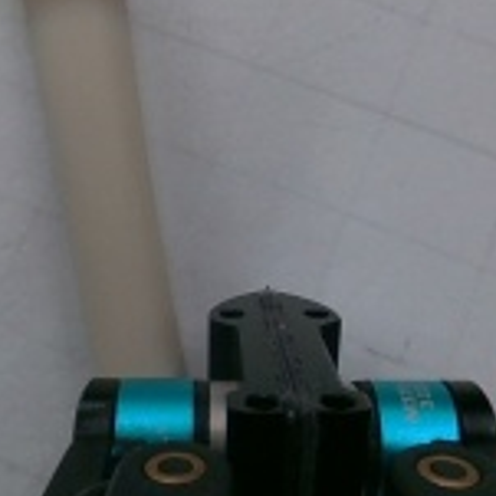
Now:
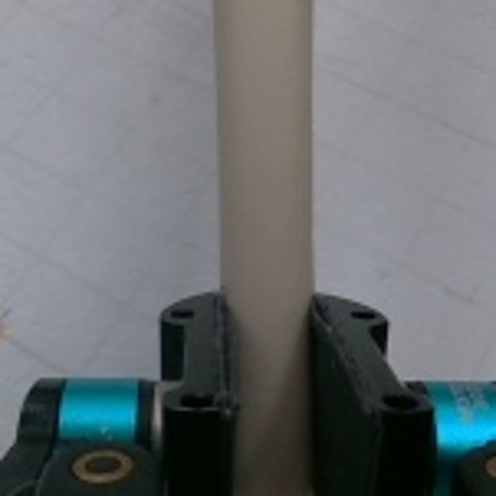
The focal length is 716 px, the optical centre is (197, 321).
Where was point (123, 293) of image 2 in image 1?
out of view
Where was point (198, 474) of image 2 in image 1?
on the gripper
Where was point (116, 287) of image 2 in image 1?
out of view
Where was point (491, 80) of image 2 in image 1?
[408, 27]
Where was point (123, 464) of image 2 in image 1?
on the gripper
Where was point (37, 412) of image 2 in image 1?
on the gripper
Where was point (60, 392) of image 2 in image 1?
on the gripper
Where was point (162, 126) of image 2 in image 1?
out of view
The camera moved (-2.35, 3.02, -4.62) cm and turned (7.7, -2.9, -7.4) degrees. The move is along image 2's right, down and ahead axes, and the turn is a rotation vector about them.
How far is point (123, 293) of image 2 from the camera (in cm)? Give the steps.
Same point in image 1: out of view, so can't triangulate
Depth by eye ≈ 16.0 cm
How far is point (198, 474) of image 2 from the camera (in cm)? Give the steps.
Same point in image 1: it moves with the camera, so can't triangulate
Depth by eye ≈ 7.4 cm
